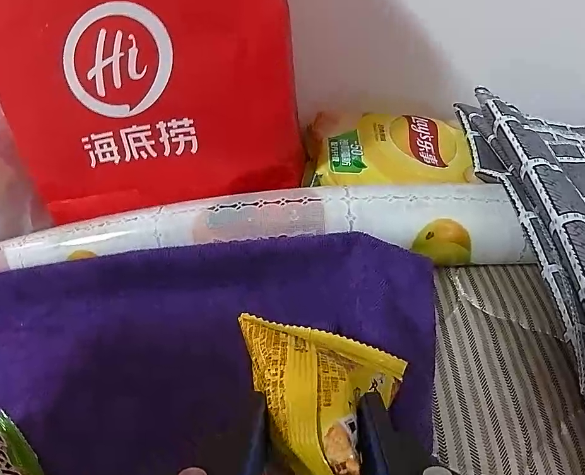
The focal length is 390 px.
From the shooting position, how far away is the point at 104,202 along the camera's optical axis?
0.293 m

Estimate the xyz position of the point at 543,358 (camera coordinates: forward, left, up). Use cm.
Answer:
(19.3, -15.4, -6.8)

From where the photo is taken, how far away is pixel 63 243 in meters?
0.250

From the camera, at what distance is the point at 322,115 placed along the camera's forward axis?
347 millimetres

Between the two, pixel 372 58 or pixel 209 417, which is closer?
pixel 209 417

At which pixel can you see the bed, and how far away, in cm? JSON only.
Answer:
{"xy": [539, 434], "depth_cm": 15.5}

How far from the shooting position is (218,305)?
0.773 ft

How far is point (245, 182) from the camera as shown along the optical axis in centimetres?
27.7

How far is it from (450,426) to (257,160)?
20.7cm

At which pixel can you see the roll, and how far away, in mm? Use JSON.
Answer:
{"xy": [255, 230], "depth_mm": 242}

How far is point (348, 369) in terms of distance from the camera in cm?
11.8

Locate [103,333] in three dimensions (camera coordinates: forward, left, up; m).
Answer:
(0.230, 0.126, -0.059)

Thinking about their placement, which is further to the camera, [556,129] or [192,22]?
[556,129]

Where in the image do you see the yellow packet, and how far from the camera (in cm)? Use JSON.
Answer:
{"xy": [312, 404], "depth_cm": 10.1}

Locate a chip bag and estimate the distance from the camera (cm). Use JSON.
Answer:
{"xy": [394, 146], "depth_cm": 31.1}

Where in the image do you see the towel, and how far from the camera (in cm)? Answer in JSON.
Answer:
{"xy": [129, 359], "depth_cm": 21.3}

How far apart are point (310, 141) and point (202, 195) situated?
0.103 m

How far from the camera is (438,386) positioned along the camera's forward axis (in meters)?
0.189

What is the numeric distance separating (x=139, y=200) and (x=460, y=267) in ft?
0.816

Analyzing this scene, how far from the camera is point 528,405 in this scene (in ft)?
0.557

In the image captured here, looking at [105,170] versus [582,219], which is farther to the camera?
[105,170]

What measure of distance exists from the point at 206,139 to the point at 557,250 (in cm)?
23.9

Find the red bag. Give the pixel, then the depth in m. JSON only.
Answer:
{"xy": [141, 49], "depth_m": 0.217}
